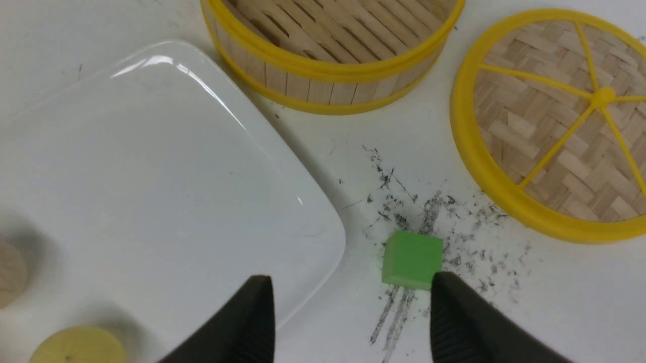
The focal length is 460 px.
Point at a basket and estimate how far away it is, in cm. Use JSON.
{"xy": [333, 56], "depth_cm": 36.7}
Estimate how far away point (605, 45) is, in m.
0.42
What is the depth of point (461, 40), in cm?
44.1
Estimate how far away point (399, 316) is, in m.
0.35
